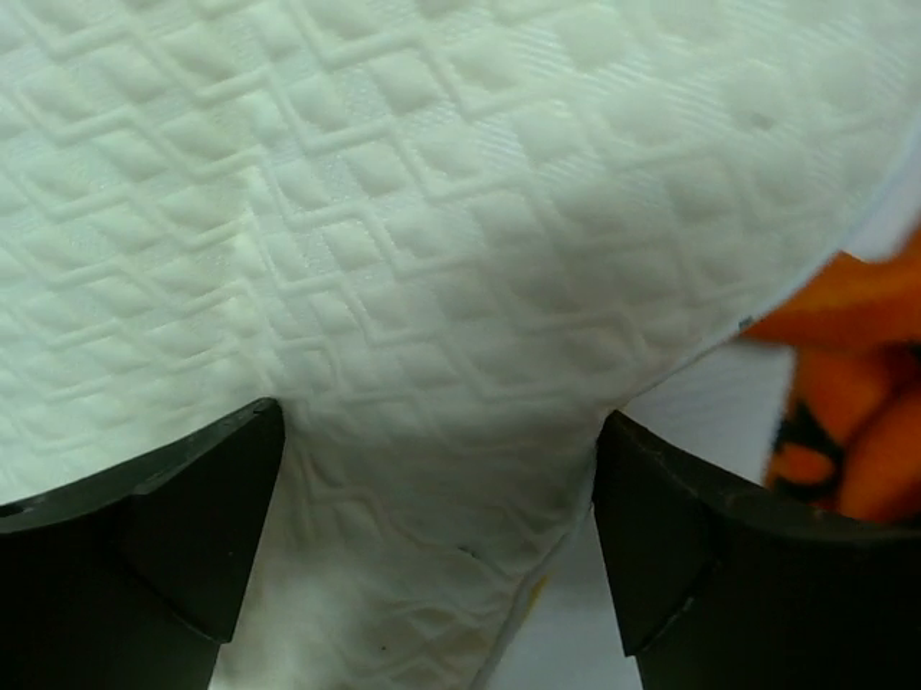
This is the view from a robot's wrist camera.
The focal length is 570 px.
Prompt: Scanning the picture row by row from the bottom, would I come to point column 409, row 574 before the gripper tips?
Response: Yes.

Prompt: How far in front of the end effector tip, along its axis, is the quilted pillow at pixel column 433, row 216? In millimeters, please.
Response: 6 millimeters.

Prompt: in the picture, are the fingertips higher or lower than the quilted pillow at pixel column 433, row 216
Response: Lower.

